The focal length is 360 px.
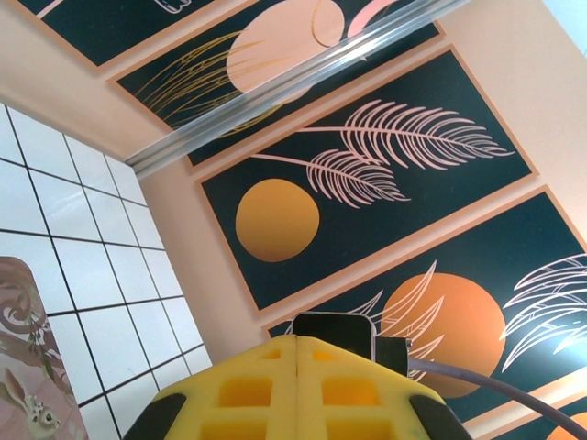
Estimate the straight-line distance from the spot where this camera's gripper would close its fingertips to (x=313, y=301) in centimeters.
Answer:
65.3

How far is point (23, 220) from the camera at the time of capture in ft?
1.36

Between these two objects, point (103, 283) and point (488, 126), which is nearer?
point (103, 283)

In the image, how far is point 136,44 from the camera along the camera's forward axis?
53.9cm

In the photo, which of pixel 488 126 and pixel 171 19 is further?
pixel 488 126

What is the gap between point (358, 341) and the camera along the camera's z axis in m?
0.18

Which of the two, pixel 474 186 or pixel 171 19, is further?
pixel 474 186

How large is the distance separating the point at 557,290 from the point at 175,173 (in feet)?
2.63

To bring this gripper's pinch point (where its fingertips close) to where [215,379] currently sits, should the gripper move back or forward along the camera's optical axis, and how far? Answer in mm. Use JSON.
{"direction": "back", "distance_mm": 24}

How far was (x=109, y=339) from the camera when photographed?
0.46m

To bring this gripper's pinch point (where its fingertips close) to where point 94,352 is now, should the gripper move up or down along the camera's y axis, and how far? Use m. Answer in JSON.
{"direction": "down", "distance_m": 0.118}

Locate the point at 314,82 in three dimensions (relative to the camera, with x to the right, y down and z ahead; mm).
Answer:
(49, -305, 794)

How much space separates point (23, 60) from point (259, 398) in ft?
1.94

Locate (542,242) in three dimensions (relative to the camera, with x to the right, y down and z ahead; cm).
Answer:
(47.3, 3.8, 67.8)

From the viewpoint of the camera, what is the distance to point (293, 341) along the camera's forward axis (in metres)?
0.09

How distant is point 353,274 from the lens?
0.73 meters

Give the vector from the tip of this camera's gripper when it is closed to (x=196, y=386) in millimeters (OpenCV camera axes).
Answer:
(-19, -3, -26)

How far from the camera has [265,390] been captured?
7.2 centimetres

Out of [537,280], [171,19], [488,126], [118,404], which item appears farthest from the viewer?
[488,126]

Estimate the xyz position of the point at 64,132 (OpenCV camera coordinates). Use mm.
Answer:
(-370, -146, 585)

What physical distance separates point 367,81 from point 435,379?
618mm

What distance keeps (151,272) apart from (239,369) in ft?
2.02

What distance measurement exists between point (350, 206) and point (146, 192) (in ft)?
1.45

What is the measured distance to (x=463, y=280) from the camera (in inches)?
27.26

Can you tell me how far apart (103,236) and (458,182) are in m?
0.65

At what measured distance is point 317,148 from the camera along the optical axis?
0.78m

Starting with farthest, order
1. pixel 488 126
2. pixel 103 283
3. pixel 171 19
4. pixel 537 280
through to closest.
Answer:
pixel 488 126, pixel 537 280, pixel 171 19, pixel 103 283
